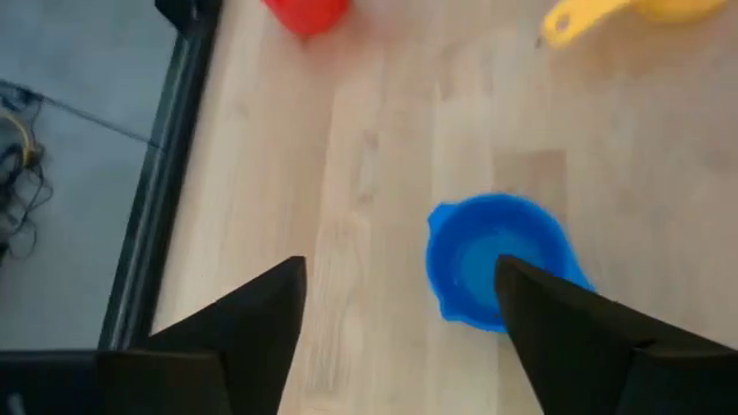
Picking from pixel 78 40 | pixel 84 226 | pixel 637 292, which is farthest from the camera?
pixel 78 40

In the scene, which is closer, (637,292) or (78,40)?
(637,292)

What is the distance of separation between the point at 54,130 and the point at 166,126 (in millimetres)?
2211

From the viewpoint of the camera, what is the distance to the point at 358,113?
32.2 cm

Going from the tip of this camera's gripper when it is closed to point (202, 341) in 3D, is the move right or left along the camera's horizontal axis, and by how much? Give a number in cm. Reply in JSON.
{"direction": "left", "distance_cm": 3.7}

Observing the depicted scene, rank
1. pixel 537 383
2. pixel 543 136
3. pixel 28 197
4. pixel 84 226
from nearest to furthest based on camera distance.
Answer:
pixel 537 383
pixel 543 136
pixel 84 226
pixel 28 197

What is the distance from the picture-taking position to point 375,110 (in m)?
0.318

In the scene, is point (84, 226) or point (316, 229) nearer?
point (316, 229)

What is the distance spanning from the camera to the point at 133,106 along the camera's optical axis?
5.941ft

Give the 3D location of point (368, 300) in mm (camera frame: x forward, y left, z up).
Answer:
(275, 3, -66)

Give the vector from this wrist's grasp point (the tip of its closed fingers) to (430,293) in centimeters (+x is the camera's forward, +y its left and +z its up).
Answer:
(15.2, -3.1, -3.9)

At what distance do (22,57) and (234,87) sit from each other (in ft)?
9.505

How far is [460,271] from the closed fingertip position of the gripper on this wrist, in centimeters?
14.6

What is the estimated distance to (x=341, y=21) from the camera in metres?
0.357

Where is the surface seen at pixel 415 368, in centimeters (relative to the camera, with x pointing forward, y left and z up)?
(25.2, -2.9, -10.6)

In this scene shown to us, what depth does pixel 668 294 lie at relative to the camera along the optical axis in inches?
8.52

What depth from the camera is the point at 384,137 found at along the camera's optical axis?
0.307m

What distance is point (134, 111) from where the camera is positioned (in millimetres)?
1799

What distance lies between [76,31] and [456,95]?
277.9 cm

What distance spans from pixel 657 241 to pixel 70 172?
7.621ft

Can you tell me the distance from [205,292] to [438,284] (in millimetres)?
214

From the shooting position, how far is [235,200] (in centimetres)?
34.1

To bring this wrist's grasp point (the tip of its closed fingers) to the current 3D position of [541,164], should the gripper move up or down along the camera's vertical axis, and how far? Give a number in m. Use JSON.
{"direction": "up", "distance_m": 0.052}

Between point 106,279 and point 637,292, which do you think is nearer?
point 637,292

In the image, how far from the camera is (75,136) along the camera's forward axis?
1896 mm

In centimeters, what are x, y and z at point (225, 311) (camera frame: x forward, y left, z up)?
(7.1, 2.8, -1.9)
